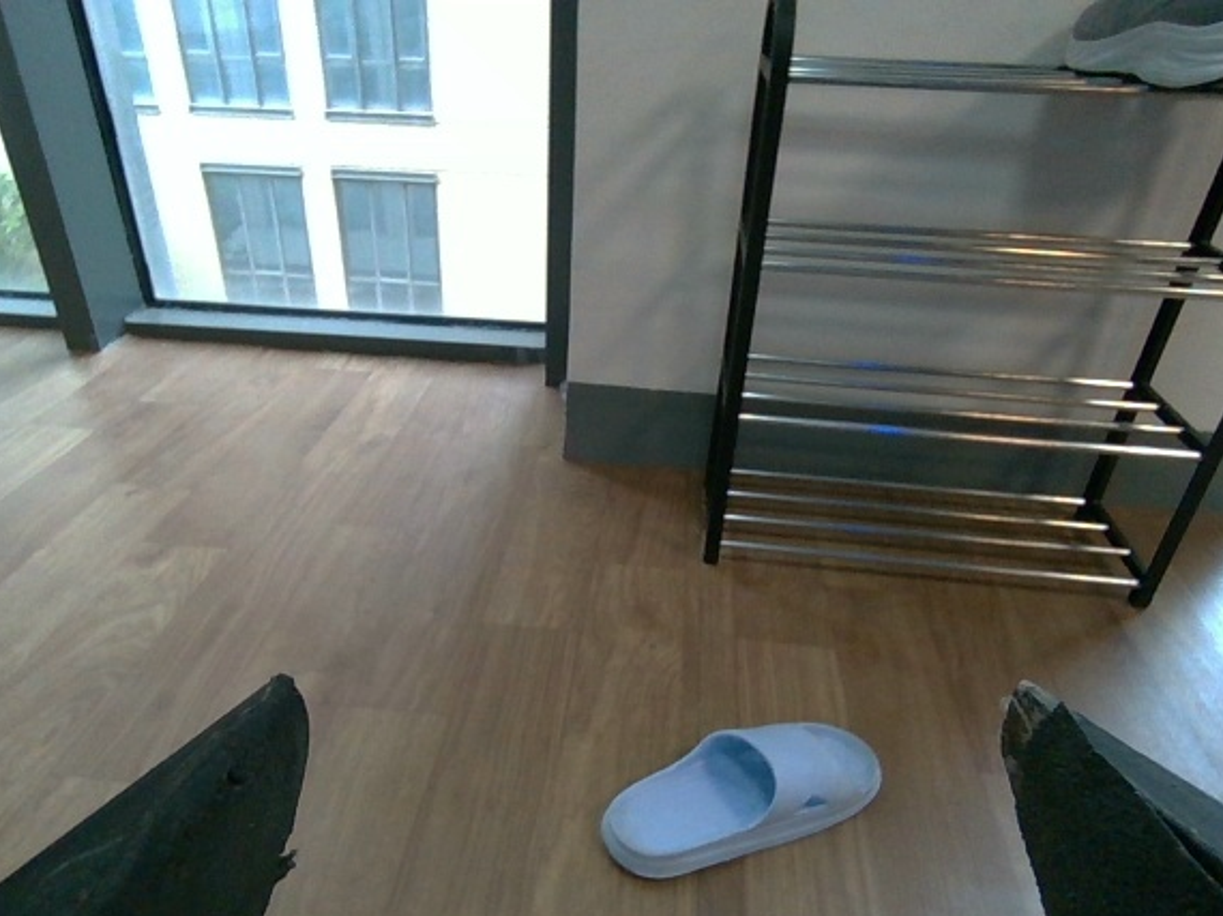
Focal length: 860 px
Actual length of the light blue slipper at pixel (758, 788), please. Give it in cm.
Around 24.1 cm, longest side.
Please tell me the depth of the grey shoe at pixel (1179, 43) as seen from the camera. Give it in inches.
Depth: 27.3 in.
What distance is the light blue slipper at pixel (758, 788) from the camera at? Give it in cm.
I'd say 69.9 cm.
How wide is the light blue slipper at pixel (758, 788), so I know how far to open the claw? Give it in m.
Approximately 0.100 m.
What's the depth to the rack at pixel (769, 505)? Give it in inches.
The rack at pixel (769, 505) sits about 44.8 in away.
